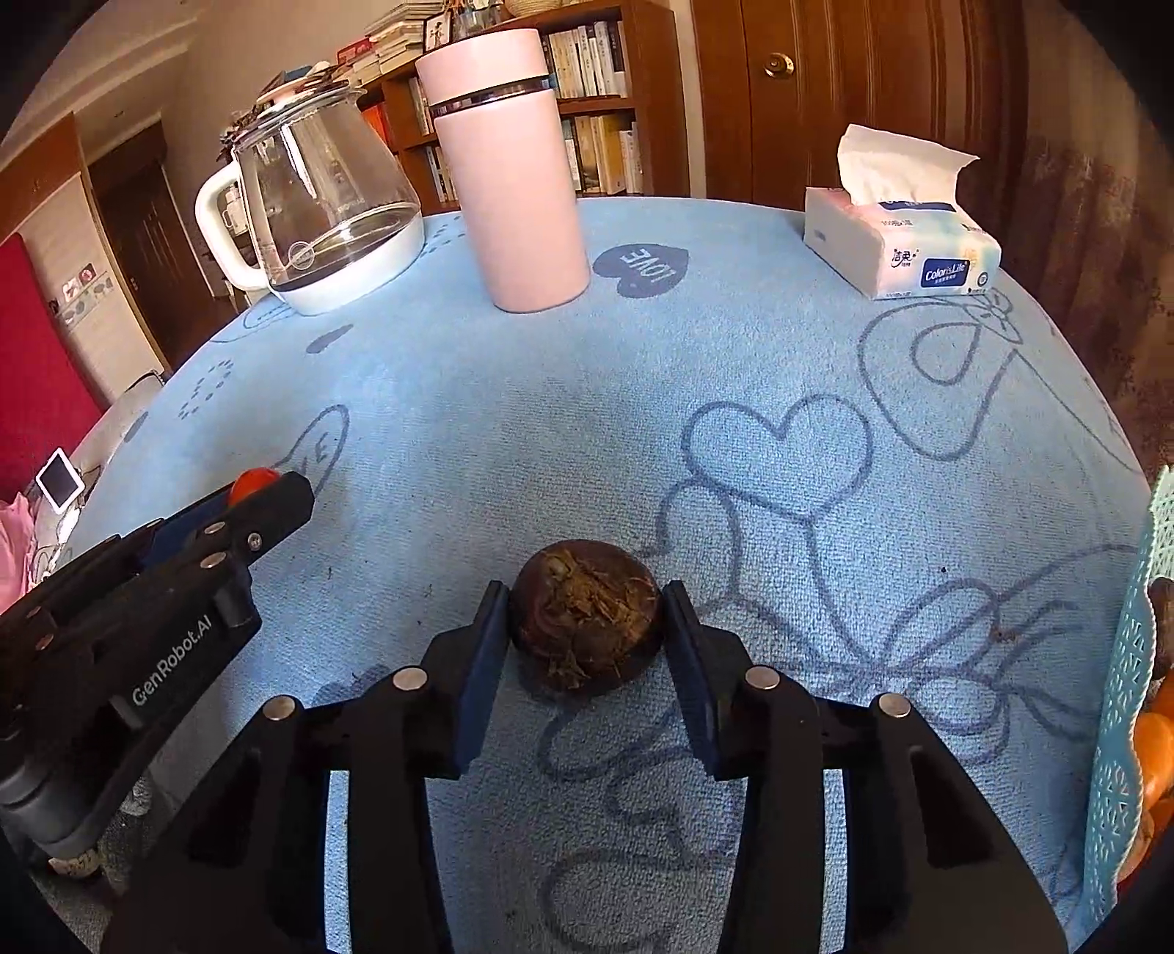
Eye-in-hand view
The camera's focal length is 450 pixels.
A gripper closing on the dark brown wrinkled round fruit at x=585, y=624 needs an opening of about 3.7 cm.
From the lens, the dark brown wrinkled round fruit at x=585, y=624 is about 10.2 cm away.
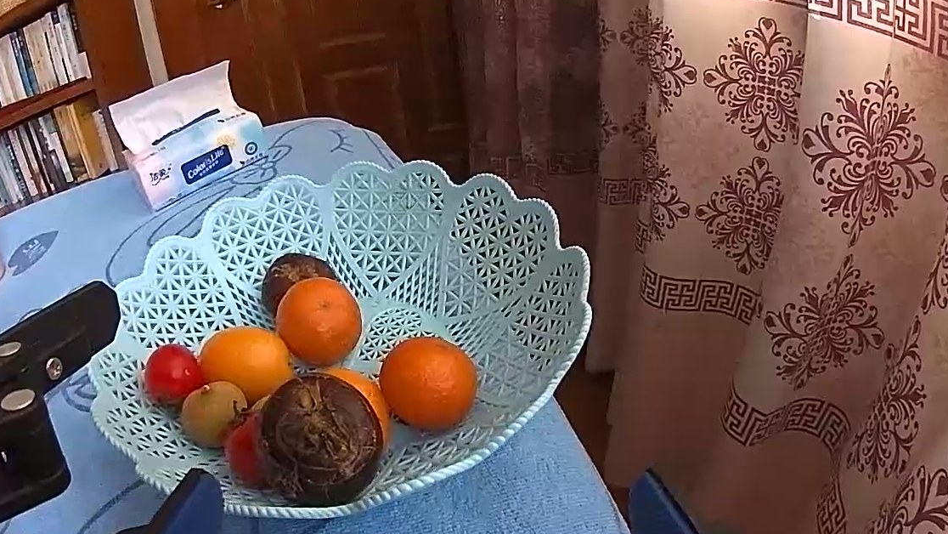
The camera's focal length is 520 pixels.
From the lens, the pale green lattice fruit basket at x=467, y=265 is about 26.7 cm away.
